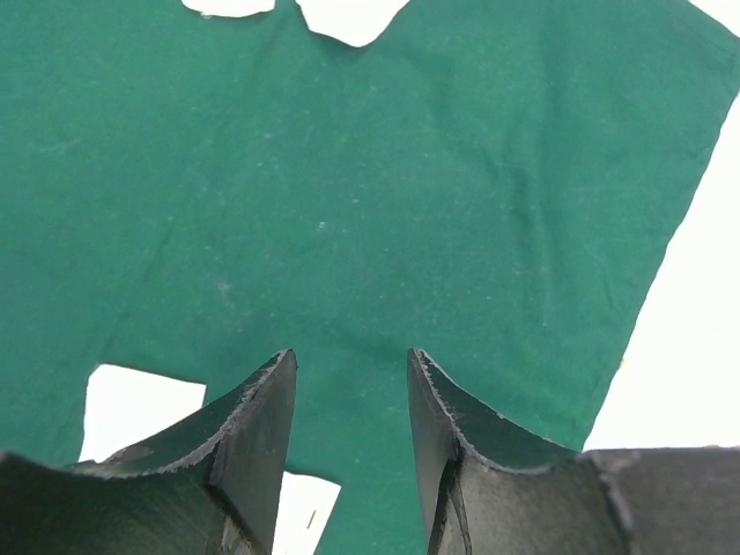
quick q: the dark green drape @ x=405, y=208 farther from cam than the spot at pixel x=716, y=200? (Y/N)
N

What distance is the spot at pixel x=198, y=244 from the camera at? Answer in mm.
248 mm

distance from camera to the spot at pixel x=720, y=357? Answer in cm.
31.4 cm

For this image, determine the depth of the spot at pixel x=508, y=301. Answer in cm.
28.0 cm

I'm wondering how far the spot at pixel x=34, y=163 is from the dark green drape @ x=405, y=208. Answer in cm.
20.0 cm

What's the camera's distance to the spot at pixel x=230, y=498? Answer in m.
0.074 m

